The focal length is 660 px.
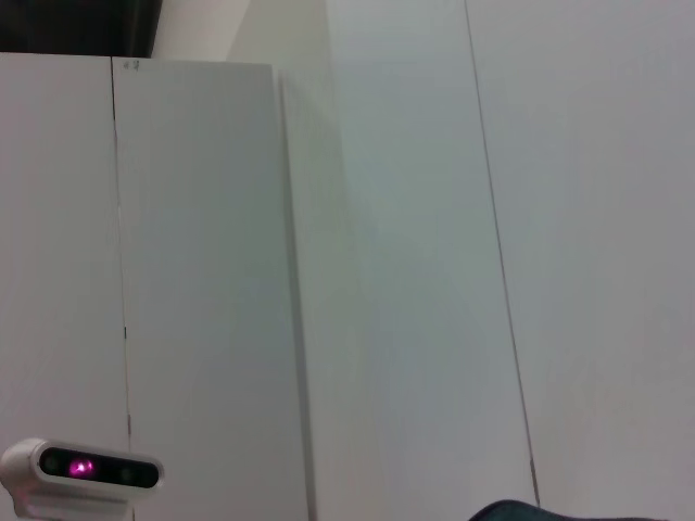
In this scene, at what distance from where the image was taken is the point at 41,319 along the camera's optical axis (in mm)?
1329

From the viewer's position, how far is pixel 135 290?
1.375 metres

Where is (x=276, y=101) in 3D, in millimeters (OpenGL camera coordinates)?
(-178, 367, -1496)

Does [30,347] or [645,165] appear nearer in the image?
[645,165]

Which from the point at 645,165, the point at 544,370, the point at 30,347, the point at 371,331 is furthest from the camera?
the point at 30,347

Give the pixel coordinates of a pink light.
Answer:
(83, 468)

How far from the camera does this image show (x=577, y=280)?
62.2 cm

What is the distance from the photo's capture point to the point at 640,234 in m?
0.553

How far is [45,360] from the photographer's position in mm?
1321

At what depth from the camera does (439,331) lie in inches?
33.53

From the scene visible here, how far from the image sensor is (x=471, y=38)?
752 millimetres

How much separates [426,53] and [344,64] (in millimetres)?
256

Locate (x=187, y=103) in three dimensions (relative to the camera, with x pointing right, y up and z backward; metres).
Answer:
(-0.369, 0.352, -1.456)

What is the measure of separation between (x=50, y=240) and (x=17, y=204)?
9.6 centimetres

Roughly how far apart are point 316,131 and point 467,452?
0.717m

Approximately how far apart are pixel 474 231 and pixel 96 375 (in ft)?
2.993

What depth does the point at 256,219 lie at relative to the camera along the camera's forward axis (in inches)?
57.24

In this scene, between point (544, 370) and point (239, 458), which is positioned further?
point (239, 458)
